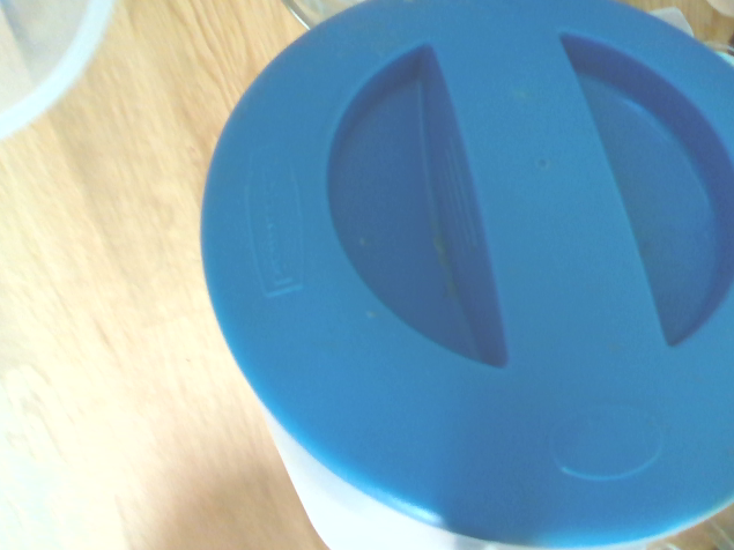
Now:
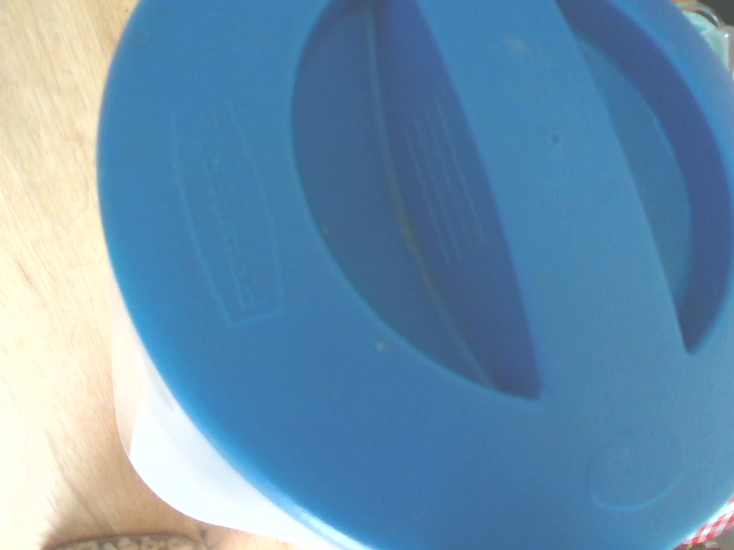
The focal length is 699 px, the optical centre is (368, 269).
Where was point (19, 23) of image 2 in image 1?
[103, 99]
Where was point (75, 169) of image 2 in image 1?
[151, 231]
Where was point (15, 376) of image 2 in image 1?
[91, 439]
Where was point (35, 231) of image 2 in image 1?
[113, 292]
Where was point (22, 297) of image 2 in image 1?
[100, 358]
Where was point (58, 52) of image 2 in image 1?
[137, 124]
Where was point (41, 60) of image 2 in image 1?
[122, 131]
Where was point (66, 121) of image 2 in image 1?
[143, 187]
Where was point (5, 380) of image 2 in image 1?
[81, 444]
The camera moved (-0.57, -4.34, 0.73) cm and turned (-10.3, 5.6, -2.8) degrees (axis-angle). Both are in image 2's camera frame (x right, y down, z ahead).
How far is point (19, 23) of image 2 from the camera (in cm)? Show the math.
In image 1: (103, 99)
Lens distortion: small
Corrected for the turn = (103, 99) rotated by (10.3, -5.6, 2.8) degrees = (13, -70)
Shift in y = -70 − 23 = -93 px
Pixels from centre = -70 − 269 = -339 px
Depth = (focal length × move down − pixels from centre × move ahead) / shift = (699 × (-4.34) − (-339) × 0.73) / (-93) = (-3033.66 − (-247.47)) / (-93) = -2786.19 / (-93) = 30.0 cm
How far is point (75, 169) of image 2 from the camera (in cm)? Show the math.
In image 1: (151, 231)
Lens distortion: small
Corrected for the turn = (151, 231) rotated by (10.3, -5.6, 2.8) degrees = (71, 85)
Shift in y = 85 − 169 = -84 px
Pixels from centre = 85 − 269 = -184 px
Depth = (focal length × move down − pixels from centre × move ahead) / shift = (699 × (-4.34) − (-184) × 0.73) / (-84) = (-3033.66 − (-134.32)) / (-84) = -2899.34 / (-84) = 34.5 cm
